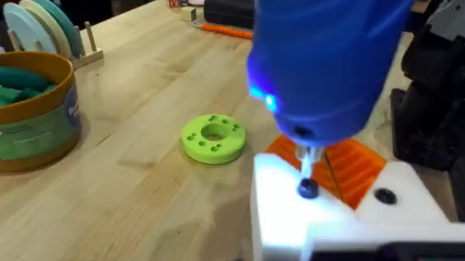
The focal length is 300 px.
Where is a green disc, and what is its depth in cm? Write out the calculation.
Pixel: (213, 133)
Edges: (181, 139), (245, 139)
Span in pixels = 245 - 181 = 64 px
True span ≈ 8.4 cm
Distance from the camera = focal length * true span / span in pixels = 300 * 8.4 / 64 = 39.4 cm
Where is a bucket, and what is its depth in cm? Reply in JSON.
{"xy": [30, 128], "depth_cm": 32.7}
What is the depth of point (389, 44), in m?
0.083
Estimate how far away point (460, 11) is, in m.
0.348
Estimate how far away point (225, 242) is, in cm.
30.3
